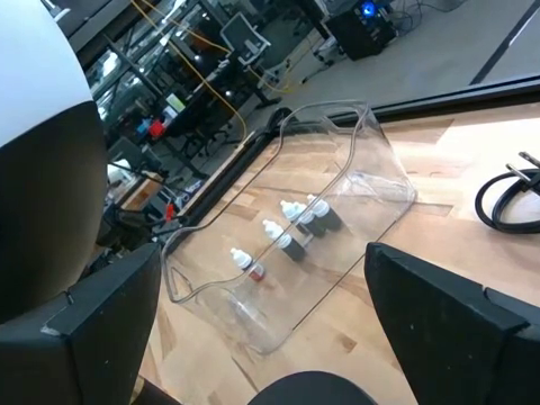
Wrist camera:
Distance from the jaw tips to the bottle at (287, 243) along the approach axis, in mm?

~280 mm

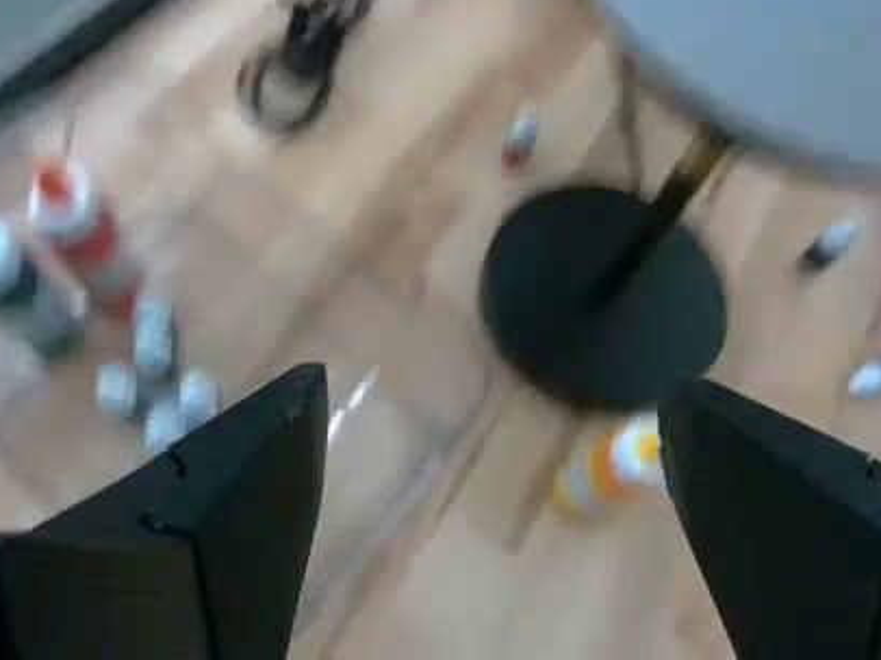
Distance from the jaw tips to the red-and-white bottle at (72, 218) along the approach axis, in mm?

~210 mm

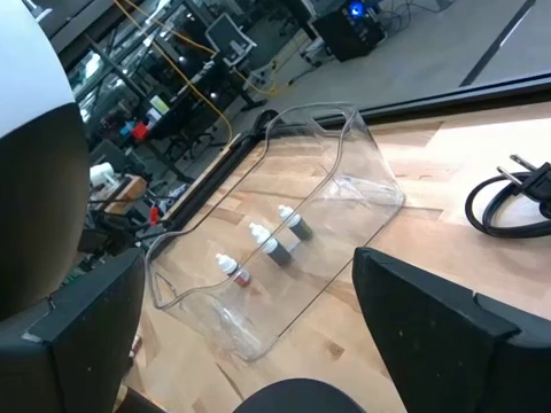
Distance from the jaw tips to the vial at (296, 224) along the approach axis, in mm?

~289 mm

